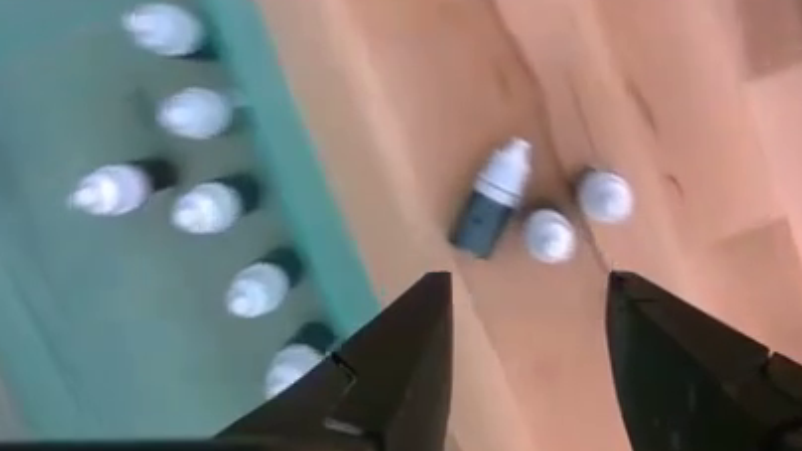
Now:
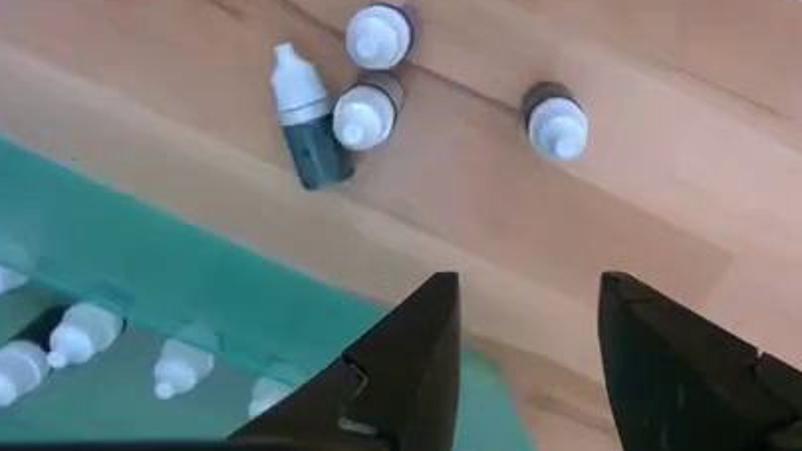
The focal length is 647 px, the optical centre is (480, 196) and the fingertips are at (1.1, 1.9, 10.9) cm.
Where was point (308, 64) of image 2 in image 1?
[528, 168]
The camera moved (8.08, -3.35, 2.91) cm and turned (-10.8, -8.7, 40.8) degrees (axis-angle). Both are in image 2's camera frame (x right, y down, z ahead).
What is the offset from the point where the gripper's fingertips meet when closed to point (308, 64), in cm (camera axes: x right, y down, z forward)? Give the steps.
In image 1: (528, 168)
Lens distortion: small
Corrected for the turn = (528, 168) rotated by (10.8, 8.7, -40.8) degrees = (548, -9)
Parallax in x = 548 - 308 = 240 px
Pixels from centre = 548 - 480 = 68 px
Depth = (focal length × move right - pixels from centre × move ahead) / parallax = (647 × 8.08 - 68 × 2.91) / 240 = (5227.76 - 197.88) / 240 = 5029.88 / 240 = 21.0 cm
Right of the camera = (x - centre x) × depth / focal length = (308 - 480) × 21.0 / 647 = -5.6 cm
Down from the camera = (y - centre y) × depth / focal length = (64 - 196) × 21.0 / 647 = -4.3 cm
Offset = (right, down, depth) - fingertips = (-5.6, -4.3, 21.0) - (1.1, 1.9, 10.9) = (-6.7, -6.2, 10.1) cm
Between the fingers? no
